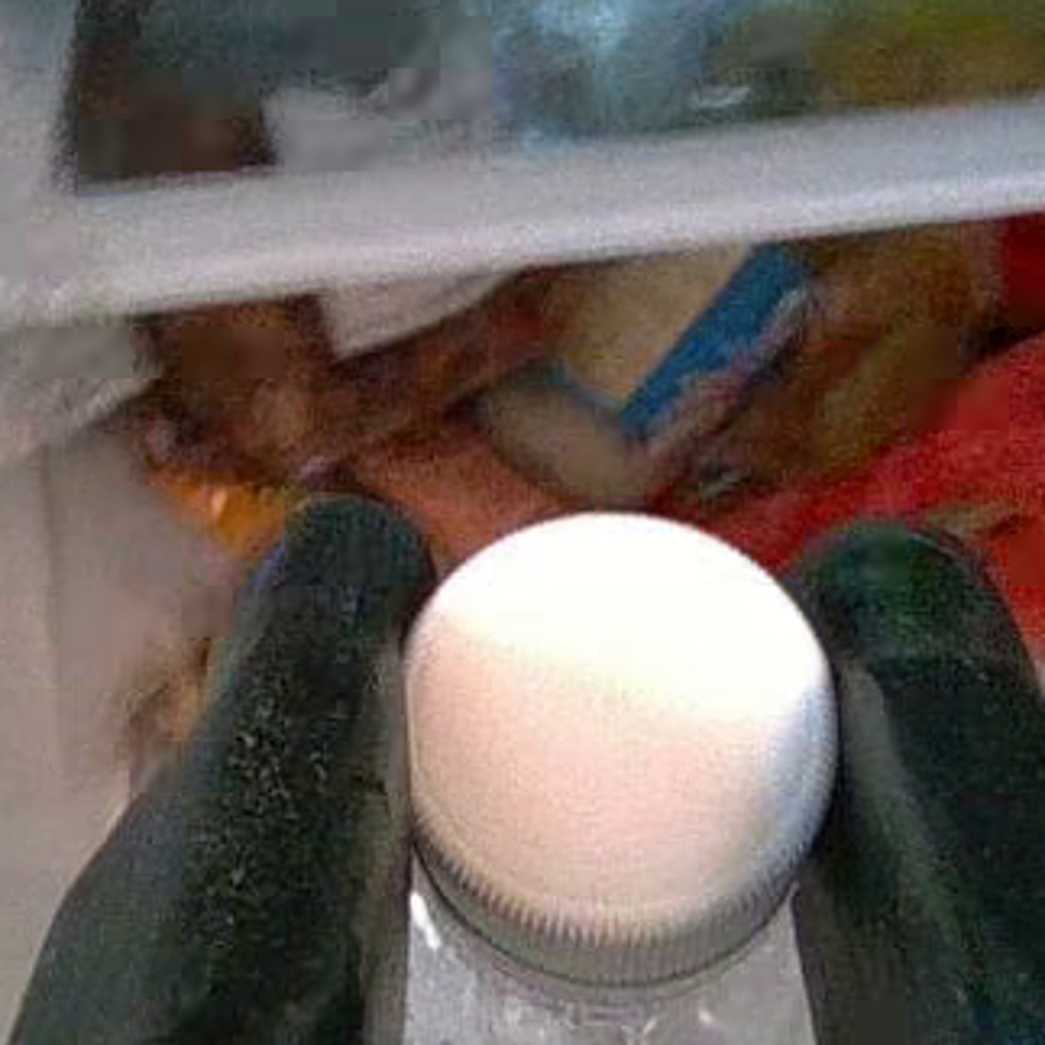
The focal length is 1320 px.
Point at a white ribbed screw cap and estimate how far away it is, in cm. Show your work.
Pixel: (616, 687)
Edges: (619, 516), (619, 981)
Apparent size = 981 - 516 = 465 px
Actual size: about 3.0 cm
Depth = focal length * actual size / apparent size = 1320 * 3.0 / 465 = 8.5 cm
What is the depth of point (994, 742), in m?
0.072
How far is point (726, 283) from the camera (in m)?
0.414
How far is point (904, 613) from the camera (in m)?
0.085
